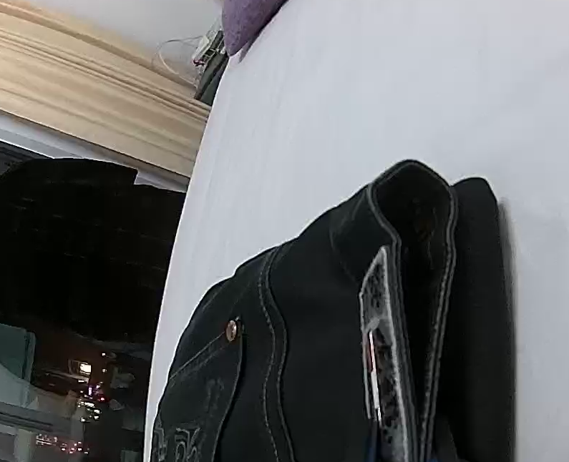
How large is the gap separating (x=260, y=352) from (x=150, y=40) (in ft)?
6.927

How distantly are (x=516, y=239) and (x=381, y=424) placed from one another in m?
0.067

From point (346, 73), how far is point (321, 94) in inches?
1.04

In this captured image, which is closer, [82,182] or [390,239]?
[390,239]

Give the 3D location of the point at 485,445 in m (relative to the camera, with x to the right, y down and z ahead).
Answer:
(0.049, 0.053, 0.091)

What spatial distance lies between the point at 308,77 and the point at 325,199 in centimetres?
13.8

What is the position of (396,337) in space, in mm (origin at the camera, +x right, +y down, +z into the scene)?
(28, 27, 106)

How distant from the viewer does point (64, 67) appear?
1607mm

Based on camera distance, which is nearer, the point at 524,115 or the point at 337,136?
the point at 524,115

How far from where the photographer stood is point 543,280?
10.3 cm

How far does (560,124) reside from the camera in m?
0.116

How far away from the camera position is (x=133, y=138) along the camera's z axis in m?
1.688

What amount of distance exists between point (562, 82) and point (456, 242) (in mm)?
69

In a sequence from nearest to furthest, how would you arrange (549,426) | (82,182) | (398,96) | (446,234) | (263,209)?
(549,426)
(446,234)
(398,96)
(263,209)
(82,182)

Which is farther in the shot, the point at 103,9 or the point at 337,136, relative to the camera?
the point at 103,9

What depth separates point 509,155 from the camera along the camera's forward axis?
0.428 feet

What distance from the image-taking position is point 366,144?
215 mm

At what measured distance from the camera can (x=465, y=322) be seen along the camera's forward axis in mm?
109

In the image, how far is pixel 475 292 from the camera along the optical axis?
11.2 cm

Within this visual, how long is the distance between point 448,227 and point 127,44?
2.101 meters

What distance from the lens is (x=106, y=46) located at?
69.53 inches

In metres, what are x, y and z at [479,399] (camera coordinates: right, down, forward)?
(0.049, 0.043, 0.098)

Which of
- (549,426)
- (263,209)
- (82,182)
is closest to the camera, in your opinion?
(549,426)
